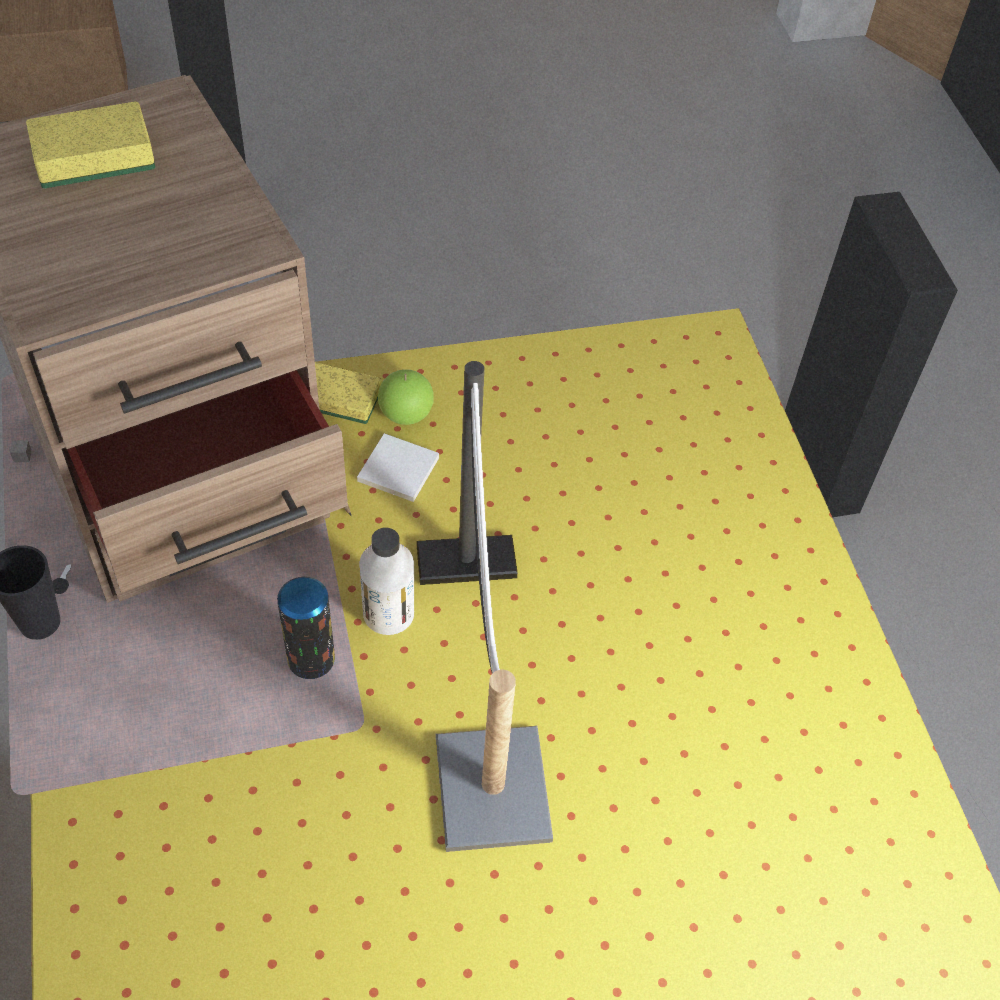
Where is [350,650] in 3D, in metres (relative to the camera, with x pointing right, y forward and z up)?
(-0.169, 1.506, -0.170)

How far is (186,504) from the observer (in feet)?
4.295

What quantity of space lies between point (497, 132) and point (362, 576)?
2.337 meters

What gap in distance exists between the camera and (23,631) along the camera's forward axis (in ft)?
4.866

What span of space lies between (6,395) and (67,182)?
1.553 feet

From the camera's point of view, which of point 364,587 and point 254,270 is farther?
point 364,587

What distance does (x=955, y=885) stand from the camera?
1.371 meters

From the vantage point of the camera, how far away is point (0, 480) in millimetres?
2775

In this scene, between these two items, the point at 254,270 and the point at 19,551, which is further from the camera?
the point at 19,551

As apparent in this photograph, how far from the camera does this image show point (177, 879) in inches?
52.74

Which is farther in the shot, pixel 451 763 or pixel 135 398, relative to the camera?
pixel 451 763

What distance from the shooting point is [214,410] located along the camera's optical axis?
151.4 centimetres

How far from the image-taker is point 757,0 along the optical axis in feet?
12.971

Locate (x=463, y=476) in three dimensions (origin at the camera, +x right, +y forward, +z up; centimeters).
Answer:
(-3.9, 143.9, 2.5)

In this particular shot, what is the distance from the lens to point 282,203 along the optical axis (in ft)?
10.914

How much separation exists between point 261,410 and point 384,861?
52.0 cm

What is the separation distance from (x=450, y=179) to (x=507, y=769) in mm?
2288
